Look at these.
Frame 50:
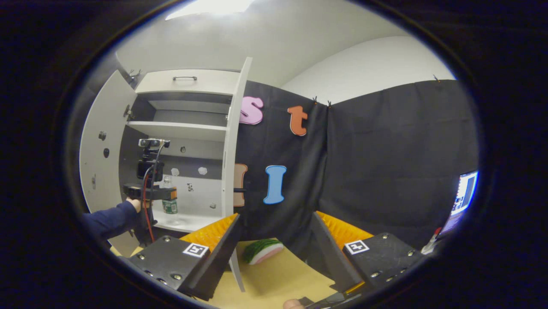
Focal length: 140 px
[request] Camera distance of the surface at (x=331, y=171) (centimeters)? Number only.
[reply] 104.0
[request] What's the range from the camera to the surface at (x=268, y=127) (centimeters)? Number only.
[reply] 92.7
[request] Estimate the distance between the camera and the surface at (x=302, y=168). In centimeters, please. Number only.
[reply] 102.3
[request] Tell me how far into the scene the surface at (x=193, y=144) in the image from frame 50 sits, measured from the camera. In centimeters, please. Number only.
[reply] 69.2
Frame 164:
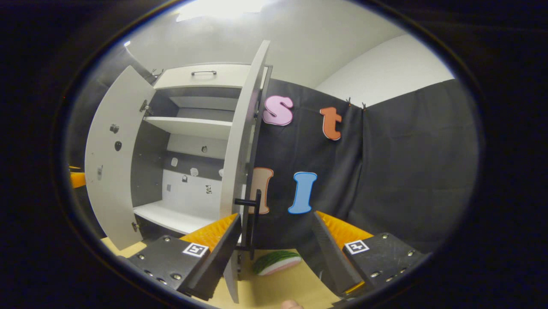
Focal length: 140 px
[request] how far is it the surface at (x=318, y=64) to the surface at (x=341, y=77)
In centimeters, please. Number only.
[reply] 39.2
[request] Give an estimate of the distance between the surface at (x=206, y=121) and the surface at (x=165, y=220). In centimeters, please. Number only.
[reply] 52.7
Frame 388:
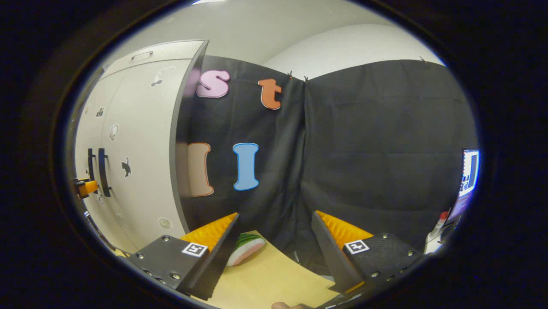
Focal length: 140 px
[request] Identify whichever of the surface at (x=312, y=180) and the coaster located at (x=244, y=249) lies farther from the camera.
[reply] surface at (x=312, y=180)
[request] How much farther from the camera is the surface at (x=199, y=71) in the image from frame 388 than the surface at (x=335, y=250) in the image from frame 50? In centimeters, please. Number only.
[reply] 39.5
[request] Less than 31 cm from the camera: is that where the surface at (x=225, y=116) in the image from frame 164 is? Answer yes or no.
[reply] No.
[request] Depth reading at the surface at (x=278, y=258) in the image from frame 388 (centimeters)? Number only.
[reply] 54.5
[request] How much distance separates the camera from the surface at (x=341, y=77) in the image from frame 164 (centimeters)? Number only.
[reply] 141.1
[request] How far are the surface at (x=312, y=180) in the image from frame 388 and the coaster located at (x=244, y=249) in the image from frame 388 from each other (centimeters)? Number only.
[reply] 67.2
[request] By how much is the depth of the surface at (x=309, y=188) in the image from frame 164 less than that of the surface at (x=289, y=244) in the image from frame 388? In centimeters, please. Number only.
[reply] 21.8
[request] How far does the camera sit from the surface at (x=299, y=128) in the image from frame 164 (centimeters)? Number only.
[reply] 83.6
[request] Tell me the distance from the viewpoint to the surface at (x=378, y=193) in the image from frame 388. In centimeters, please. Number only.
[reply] 57.8
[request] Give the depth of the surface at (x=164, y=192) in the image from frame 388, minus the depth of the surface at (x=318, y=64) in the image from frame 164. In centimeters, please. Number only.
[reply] -96.2
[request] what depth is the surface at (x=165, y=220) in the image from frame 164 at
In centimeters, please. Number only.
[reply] 40.8
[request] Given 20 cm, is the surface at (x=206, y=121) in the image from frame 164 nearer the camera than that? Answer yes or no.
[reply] No.
